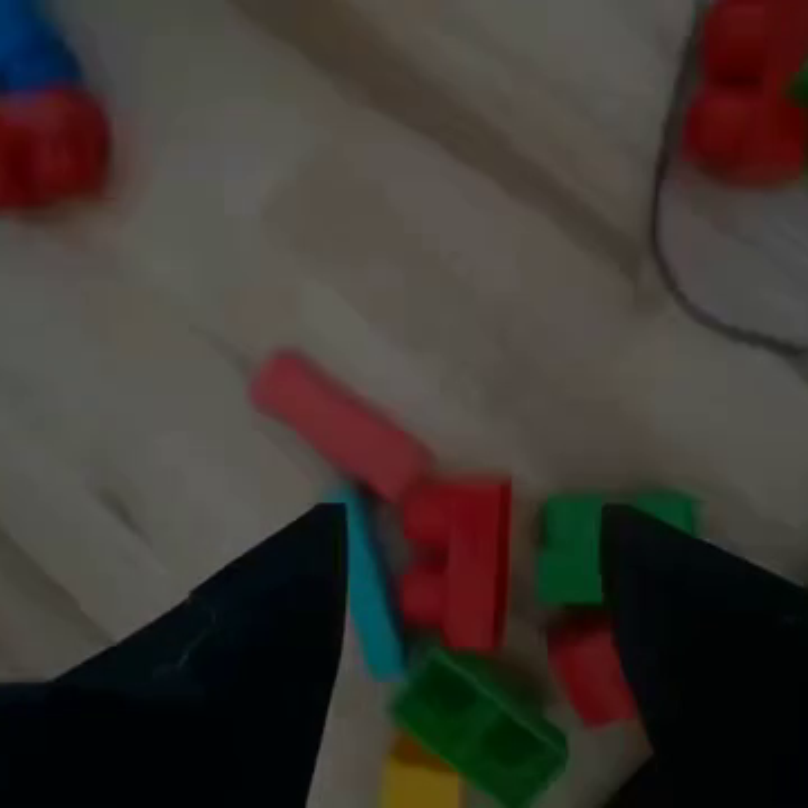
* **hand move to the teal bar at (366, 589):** left: 28 mm; down: 112 mm; forward: 147 mm
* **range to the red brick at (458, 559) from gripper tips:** 168 mm
